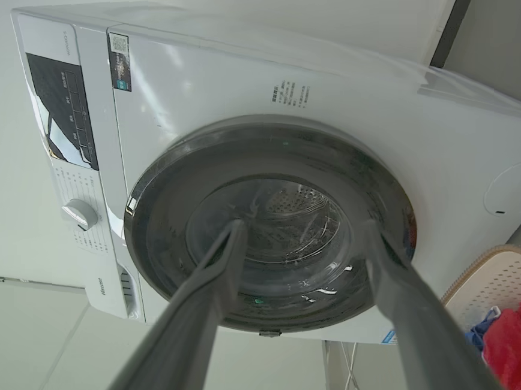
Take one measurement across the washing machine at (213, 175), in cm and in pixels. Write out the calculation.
Real size ≈ 81.2 cm
Edge pixels: (42, 141), (510, 235)
Size in pixels = √((510 − 42)² + (235 − 141)²) = 477 px
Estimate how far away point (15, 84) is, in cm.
88.0
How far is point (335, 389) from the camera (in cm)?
137.2
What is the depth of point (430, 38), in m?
0.883
